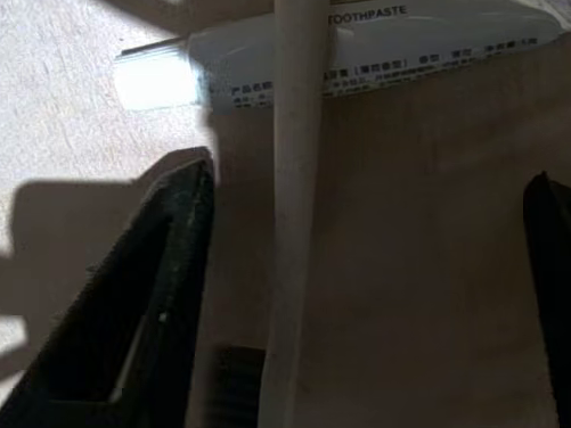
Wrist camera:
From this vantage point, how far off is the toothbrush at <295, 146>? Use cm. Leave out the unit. 11.7
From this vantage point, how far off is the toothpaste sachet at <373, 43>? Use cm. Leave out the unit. 11.2
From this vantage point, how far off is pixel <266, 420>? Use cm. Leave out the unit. 13.9
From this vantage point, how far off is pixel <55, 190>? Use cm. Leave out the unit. 12.3
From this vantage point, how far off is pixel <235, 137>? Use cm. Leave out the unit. 12.1
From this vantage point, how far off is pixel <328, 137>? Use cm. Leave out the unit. 12.3
